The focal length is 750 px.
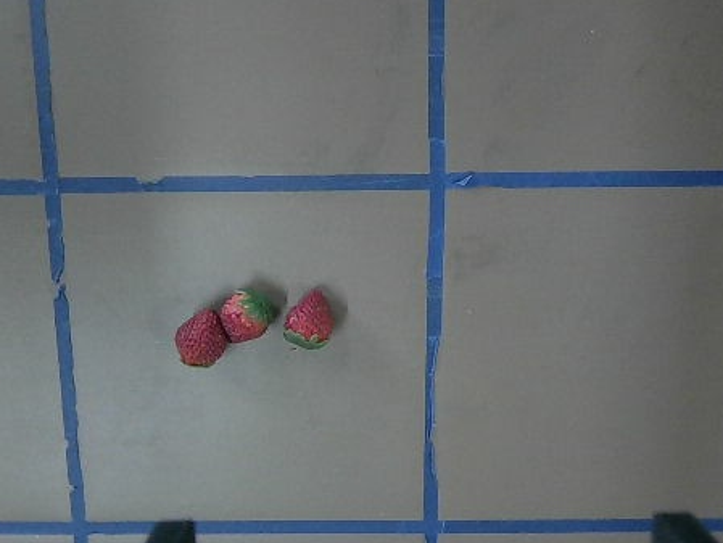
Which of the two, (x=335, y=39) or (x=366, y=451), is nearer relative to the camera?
(x=335, y=39)

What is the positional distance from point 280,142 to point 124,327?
0.16 meters

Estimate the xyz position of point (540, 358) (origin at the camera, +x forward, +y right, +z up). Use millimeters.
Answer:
(493, 118, -57)

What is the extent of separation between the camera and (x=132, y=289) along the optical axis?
485 mm

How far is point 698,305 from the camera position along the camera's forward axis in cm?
48.6

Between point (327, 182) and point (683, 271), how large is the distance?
0.24 metres

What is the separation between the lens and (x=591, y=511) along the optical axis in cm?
51.3

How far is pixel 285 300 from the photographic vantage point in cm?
48.7

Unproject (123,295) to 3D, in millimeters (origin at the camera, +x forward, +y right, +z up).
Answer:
(486, -155, -16)

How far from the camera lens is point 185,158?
0.47 m

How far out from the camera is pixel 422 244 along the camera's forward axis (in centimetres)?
47.9

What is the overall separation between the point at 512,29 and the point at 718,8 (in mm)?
125

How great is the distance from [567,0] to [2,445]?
1.525ft

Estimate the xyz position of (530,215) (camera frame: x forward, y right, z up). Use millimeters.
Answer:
(475, 107, 36)

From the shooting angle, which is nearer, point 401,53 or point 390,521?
point 401,53

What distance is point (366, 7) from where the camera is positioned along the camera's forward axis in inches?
17.75

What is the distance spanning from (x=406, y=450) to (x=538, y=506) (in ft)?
0.33

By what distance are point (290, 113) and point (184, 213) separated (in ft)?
0.30

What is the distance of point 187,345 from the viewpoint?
1.519ft

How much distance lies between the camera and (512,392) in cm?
49.8

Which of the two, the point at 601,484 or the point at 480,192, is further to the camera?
the point at 601,484
